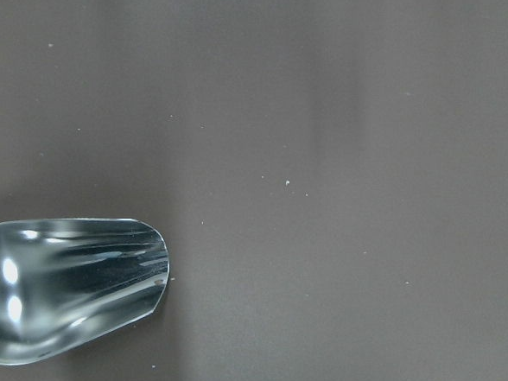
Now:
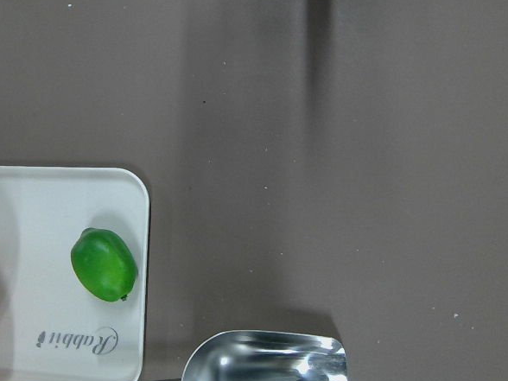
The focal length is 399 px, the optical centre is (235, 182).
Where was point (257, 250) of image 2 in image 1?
[52, 126]
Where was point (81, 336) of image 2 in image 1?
out of view
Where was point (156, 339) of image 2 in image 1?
out of view
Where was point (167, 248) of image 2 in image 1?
out of view
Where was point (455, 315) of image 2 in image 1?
[287, 183]
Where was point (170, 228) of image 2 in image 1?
out of view
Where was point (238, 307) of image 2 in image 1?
[37, 198]
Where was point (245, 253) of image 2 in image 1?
[39, 130]
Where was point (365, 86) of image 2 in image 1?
out of view
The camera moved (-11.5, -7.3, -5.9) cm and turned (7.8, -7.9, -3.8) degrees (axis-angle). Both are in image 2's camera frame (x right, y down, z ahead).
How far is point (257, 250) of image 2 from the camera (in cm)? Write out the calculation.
Match in image 1: (52, 126)
Lens distortion: small
Without the rotation = (52, 126) rotated by (-7.8, 7.9, 3.8) degrees = (119, 173)
Disparity in x = 119 − 257 = -138 px
Pixels from centre = 119 − 235 = -116 px
Depth = (focal length × move right − pixels from centre × move ahead) / disparity = (399 × (-11.5) − (-116) × (-5.9)) / (-138) = (-4588.5 − 684.4) / (-138) = -5272.9 / (-138) = 38.2 cm
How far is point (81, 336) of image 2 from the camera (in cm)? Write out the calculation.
Match in image 1: out of view, so can't triangulate
Estimated depth ≈ 39.9 cm
